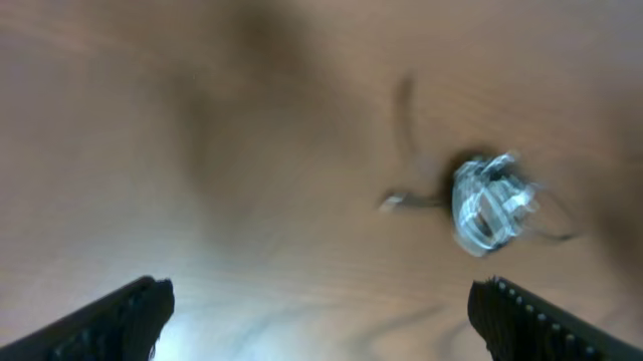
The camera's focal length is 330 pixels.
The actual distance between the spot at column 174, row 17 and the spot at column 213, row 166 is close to 0.13 meters.
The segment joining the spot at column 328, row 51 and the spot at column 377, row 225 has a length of 0.18 meters.
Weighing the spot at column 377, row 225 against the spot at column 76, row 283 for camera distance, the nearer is the spot at column 76, row 283.
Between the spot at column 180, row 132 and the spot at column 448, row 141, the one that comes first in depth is the spot at column 180, row 132.
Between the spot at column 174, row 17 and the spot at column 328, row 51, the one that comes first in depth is the spot at column 174, row 17.
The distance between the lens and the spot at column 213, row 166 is 0.28 meters.
